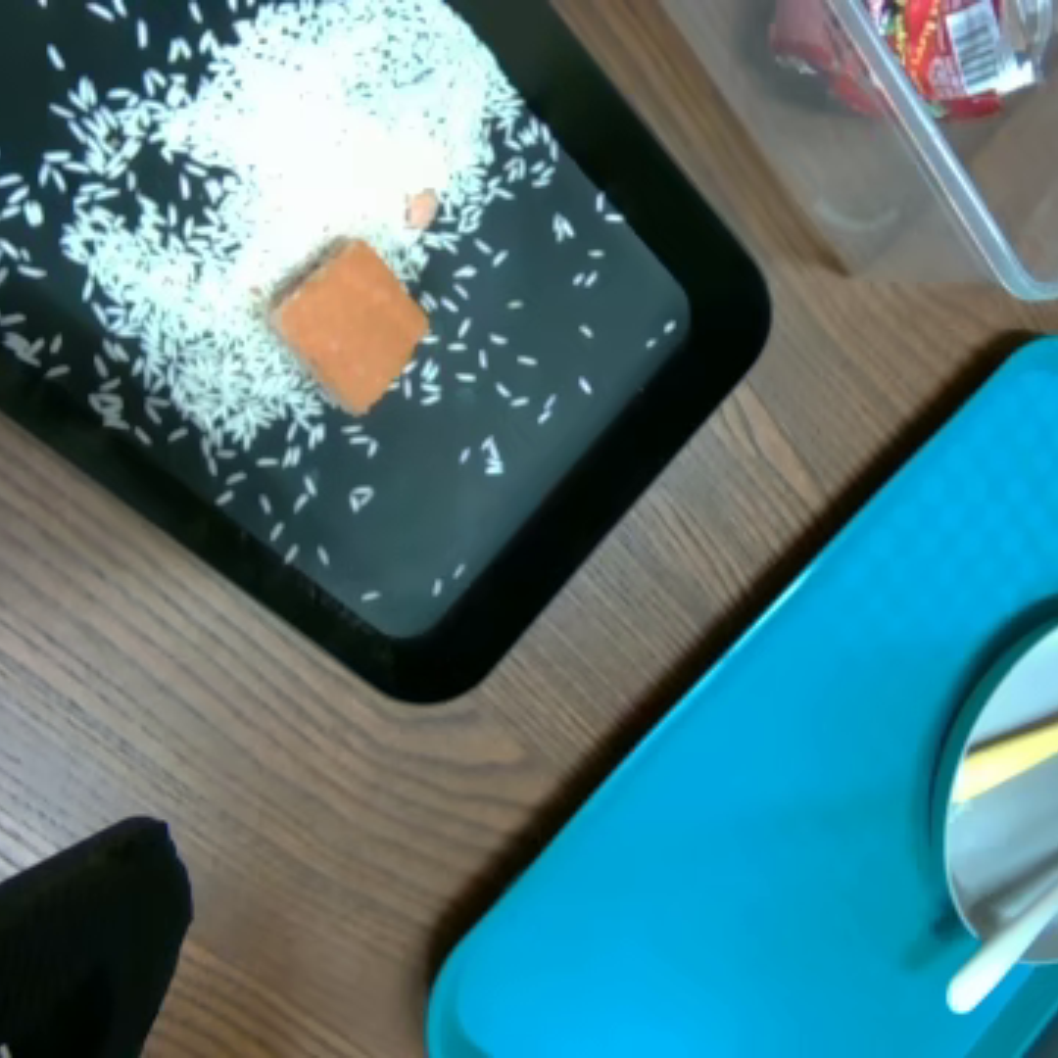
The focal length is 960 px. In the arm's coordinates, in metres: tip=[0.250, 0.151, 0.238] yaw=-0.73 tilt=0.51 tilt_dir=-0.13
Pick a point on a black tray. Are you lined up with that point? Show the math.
Black tray: at (421, 642)
Going straight down, the gripper lands at: (324, 510)
Gap right in the picture ≈ 0.030 m
Gap up in the picture ≈ -0.048 m
Picture right, in the arm's axes = (cos(yaw), sin(yaw)) = (cos(-0.73), sin(-0.73)) = (0.745, -0.667)
Picture up, in the arm's axes = (-sin(yaw), cos(yaw)) = (0.667, 0.745)
Move = gap right · picture right + gap up · picture up = 0.030 · (0.745, -0.667) + (-0.048) · (0.667, 0.745) = (-0.010, -0.056) m
Target = tip + move = (0.250, 0.151) + (-0.010, -0.056) = (0.240, 0.095) m
Distance to move = √((-0.010)² + (-0.056)²) = 0.057 m
Lined up (within 0.02 m)? 0.057 ≥ 0.02, so no
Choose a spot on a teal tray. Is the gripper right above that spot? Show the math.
Teal tray: at (724, 924)
Going straight down, the gripper lands at: (324, 510)
Gap right in the picture ≈ 0.158 m
Gap up in the picture ≈ -0.191 m
Picture right, in the arm's axes = (cos(yaw), sin(yaw)) = (cos(-0.73), sin(-0.73)) = (0.745, -0.667)
Picture up, in the arm's axes = (-sin(yaw), cos(yaw)) = (0.667, 0.745)
Move = gap right · picture right + gap up · picture up = 0.158 · (0.745, -0.667) + (-0.191) · (0.667, 0.745) = (-0.010, -0.248) m
Target = tip + move = (0.250, 0.151) + (-0.010, -0.248) = (0.240, -0.097) m
Distance to move = √((-0.010)² + (-0.248)²) = 0.248 m
Lined up (within 0.02 m)? 0.248 ≥ 0.02, so no
